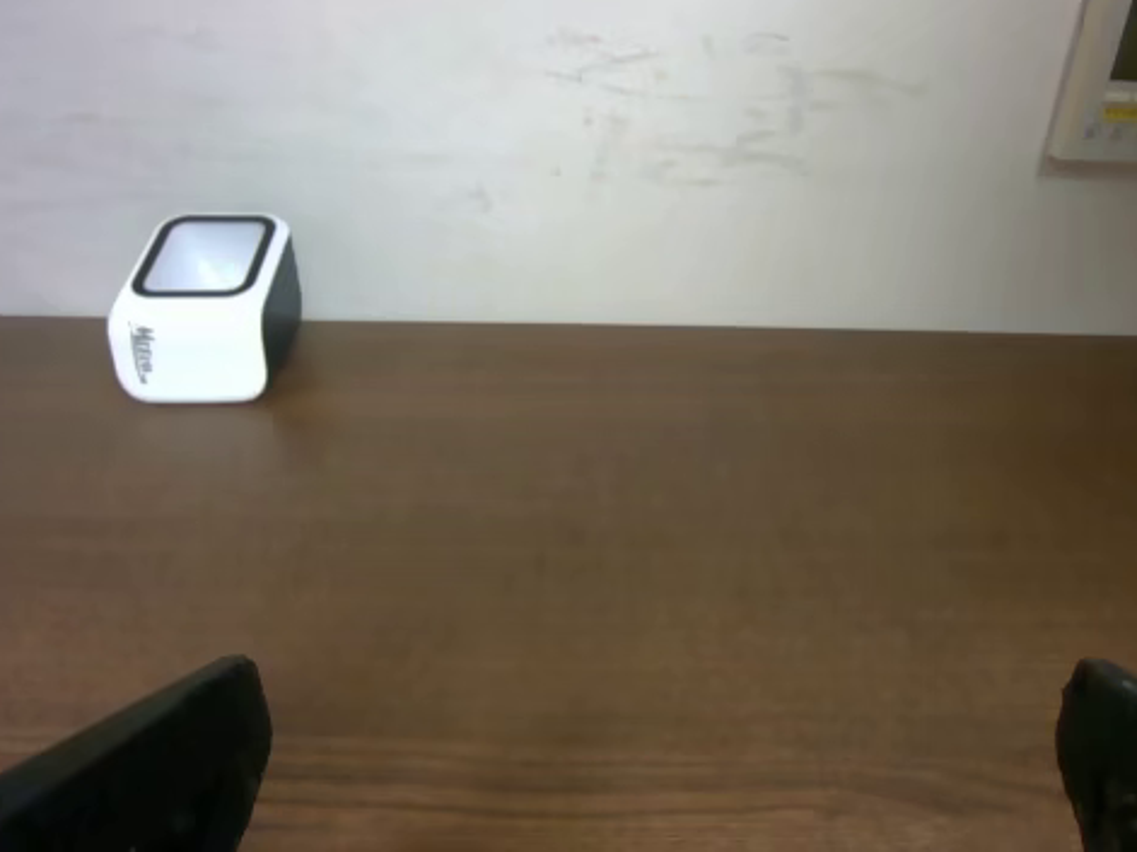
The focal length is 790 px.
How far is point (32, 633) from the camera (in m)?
0.323
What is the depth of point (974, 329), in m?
0.652
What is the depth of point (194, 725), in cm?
8.2
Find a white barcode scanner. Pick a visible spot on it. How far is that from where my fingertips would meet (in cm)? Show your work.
Where the fingertips would meet: pixel (650, 702), depth ≈ 9.5 cm
White barcode scanner: pixel (206, 310), depth ≈ 47.3 cm
Ahead = object depth - fingertip depth = 47.3 - 9.5 = 37.8 cm
Right of the fingertips ≈ -27.1 cm
Down from the fingertips ≈ -9.8 cm
Straight-line distance = √(ahead² + right² + down²) = √(37.8² + (-27.1)² + (-9.8)²) = 47.5 cm
